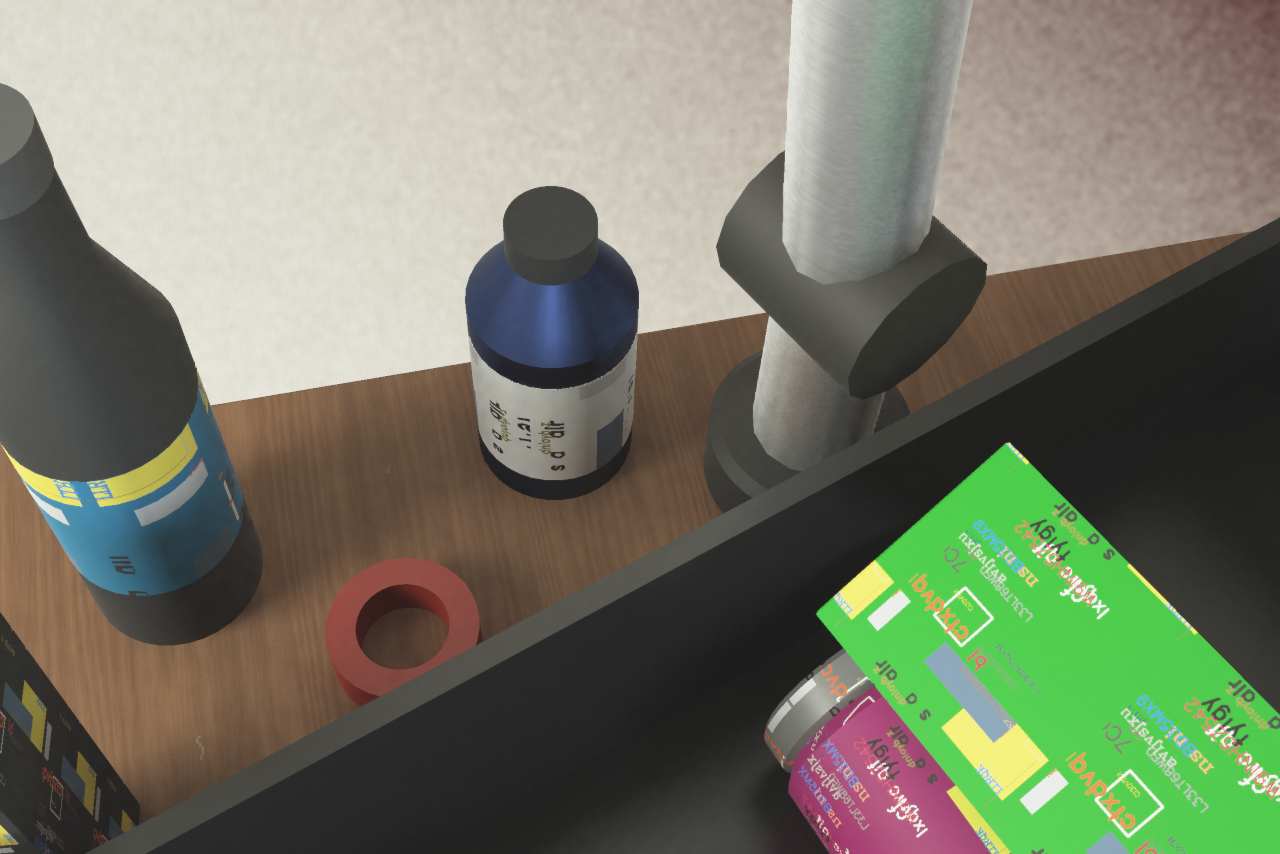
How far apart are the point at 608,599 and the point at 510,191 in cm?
124.8

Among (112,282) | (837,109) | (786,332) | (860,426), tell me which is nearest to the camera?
(837,109)

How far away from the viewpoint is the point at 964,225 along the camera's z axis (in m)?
1.638

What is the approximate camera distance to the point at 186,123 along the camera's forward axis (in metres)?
1.676

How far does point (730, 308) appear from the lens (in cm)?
157.2

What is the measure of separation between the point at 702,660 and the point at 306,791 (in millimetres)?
147

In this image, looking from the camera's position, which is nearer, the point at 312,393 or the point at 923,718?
the point at 923,718

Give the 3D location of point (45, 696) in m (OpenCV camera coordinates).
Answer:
(-0.161, 0.073, 0.428)

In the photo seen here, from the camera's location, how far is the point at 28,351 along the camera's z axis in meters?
0.417

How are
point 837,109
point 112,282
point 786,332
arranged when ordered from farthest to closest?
point 786,332, point 112,282, point 837,109

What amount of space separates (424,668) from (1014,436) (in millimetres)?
210

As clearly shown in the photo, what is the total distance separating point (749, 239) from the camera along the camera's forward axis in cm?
48.0

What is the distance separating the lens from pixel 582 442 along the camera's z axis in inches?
21.96

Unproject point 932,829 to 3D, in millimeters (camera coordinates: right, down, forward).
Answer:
(84, 115, 453)

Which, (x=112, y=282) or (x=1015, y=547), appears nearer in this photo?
(x=1015, y=547)

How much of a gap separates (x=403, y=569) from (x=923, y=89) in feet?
0.849

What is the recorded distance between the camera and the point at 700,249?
5.282ft

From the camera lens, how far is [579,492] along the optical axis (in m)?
0.588

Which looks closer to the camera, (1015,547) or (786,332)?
(1015,547)

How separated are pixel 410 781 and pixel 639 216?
1219 mm

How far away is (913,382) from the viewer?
622mm

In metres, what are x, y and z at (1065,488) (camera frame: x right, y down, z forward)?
(0.160, 0.023, 0.594)

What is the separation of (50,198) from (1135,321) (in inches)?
12.54
